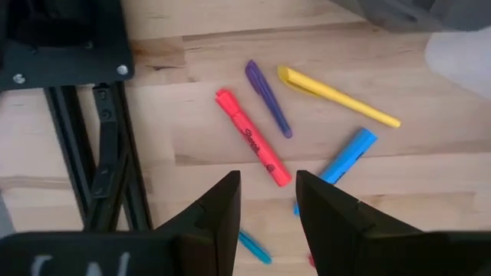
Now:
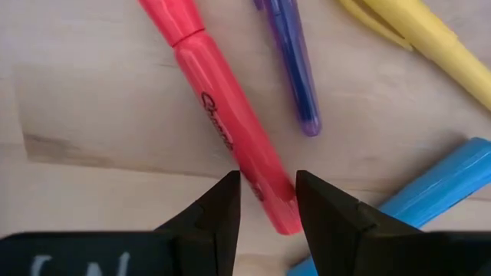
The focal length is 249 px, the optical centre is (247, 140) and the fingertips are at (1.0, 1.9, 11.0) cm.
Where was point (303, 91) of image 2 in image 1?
[280, 121]
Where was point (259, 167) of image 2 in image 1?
[267, 157]
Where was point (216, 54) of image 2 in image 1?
[245, 115]
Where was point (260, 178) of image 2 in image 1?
[268, 162]
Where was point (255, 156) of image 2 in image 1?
[265, 154]
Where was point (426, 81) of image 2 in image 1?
[334, 108]
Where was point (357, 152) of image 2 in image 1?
[311, 141]
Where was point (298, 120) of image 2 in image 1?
[282, 132]
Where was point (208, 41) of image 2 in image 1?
[241, 111]
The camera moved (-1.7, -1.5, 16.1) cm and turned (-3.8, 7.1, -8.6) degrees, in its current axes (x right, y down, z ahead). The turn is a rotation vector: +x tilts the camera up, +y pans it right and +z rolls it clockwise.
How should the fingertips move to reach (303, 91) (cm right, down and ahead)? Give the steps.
Same point in image 1: (280, 121)
Lens distortion: small
Corrected for the turn = (280, 121) rotated by (3.8, -7.1, 8.6) degrees = (253, 107)
Shift in x = 253 - 303 = -50 px
Pixels from centre = 253 - 247 = 6 px
Depth = (focal length × move right - pixels from centre × move ahead) / shift = (249 × (-1.7) - 6 × 16.1) / (-50) = (-423.3 - 96.6) / (-50) = -519.9 / (-50) = 10.4 cm
Right of the camera = (x - centre x) × depth / focal length = (303 - 247) × 10.4 / 249 = 2.3 cm
Down from the camera = (y - centre y) × depth / focal length = (91 - 140) × 10.4 / 249 = -2.0 cm
From the fingertips = (right, down, depth) - fingertips = (2.3, -2.0, 10.4) - (1.0, 1.9, 11.0) = (1.3, -3.9, -0.6) cm
Between the fingers? no
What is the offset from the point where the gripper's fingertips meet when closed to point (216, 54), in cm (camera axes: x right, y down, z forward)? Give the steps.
Same point in image 1: (245, 115)
Lens distortion: too large to triangulate
Depth ≈ 9.4 cm
Right of the camera = (x - centre x) × depth / focal length = (216 - 247) × 9.4 / 249 = -1.2 cm
Down from the camera = (y - centre y) × depth / focal length = (54 - 140) × 9.4 / 249 = -3.2 cm
From the fingertips = (right, down, depth) - fingertips = (-1.2, -3.2, 9.4) - (1.0, 1.9, 11.0) = (-2.2, -5.1, -1.6) cm
Between the fingers? no
